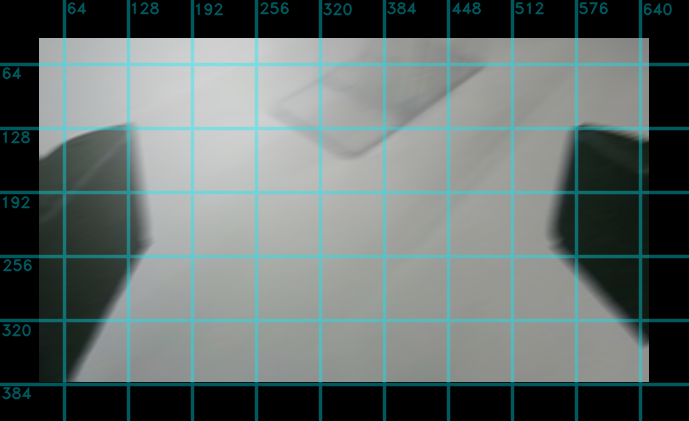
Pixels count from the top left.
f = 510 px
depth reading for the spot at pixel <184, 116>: 10.2 inches.
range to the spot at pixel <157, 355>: 6.6 inches.
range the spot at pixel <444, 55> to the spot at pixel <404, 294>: 5.1 inches.
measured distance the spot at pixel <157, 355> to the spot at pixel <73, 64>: 8.1 inches.
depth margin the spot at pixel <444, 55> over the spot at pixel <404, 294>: 2.5 inches.
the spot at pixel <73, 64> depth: 11.3 inches.
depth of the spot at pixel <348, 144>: 9.5 inches.
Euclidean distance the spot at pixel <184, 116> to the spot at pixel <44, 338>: 8.2 inches.
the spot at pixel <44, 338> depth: 2.6 inches.
